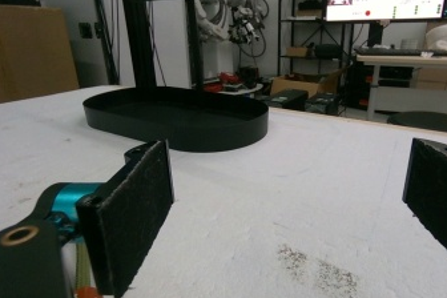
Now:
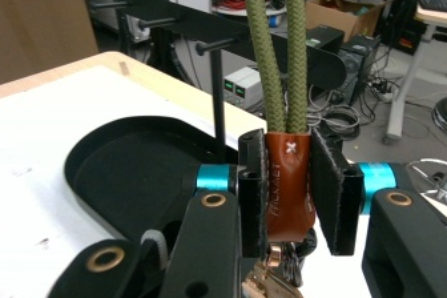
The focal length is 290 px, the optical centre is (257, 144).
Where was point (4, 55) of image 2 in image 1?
hidden
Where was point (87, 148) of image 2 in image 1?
[97, 104]
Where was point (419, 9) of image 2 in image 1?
[360, 56]
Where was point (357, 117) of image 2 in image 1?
hidden
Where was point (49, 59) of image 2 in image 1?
hidden
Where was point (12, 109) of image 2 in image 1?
[34, 102]
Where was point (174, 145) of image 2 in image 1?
[165, 105]
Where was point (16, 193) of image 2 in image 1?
[43, 127]
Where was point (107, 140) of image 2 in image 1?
[112, 104]
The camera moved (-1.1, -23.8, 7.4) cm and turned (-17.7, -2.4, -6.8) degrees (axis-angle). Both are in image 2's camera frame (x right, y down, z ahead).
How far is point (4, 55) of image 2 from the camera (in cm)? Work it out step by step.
In image 1: hidden, so can't triangulate
Estimated depth: about 144.6 cm
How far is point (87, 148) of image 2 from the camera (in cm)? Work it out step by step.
In image 1: (97, 104)
Lens distortion: small
Without the rotation = (97, 104) rotated by (17.7, 2.4, 6.8) degrees = (108, -13)
Shift in y = -13 - 148 = -161 px
Pixels from centre = -13 - 144 = -157 px
Depth = (focal length * move down - pixels from centre * move ahead) / shift = (290 * (-23.8) - (-157) * 7.4) / (-161) = (-6902 - (-1161.8)) / (-161) = -5740.2 / (-161) = 35.7 cm
